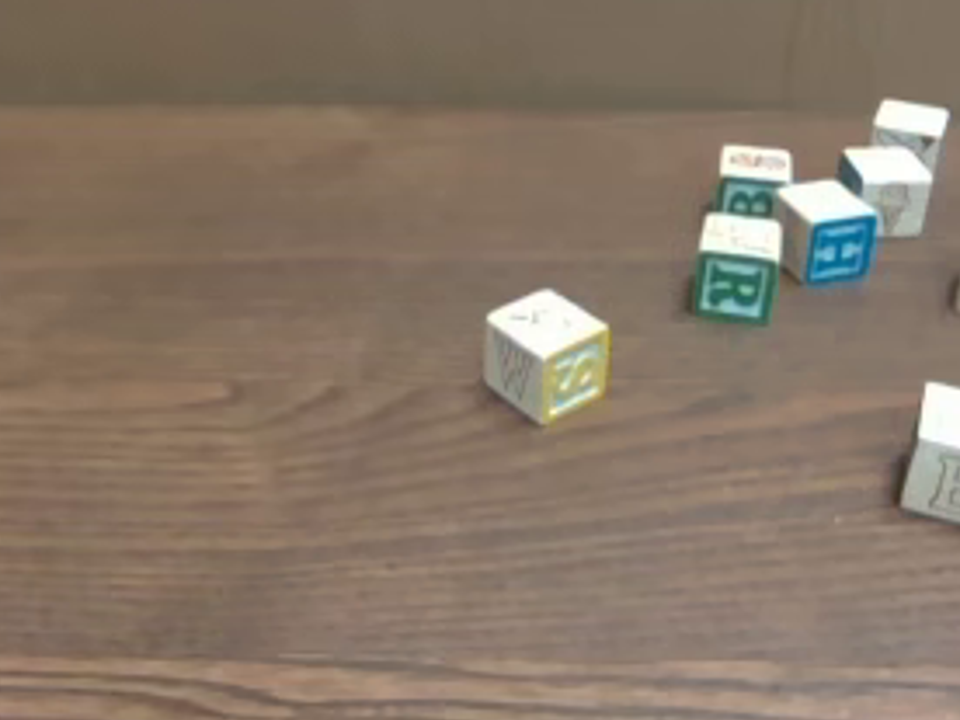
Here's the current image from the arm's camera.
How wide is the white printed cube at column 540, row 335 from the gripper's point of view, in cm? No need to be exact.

Approximately 5 cm.

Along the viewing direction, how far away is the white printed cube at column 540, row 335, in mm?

Approximately 380 mm.

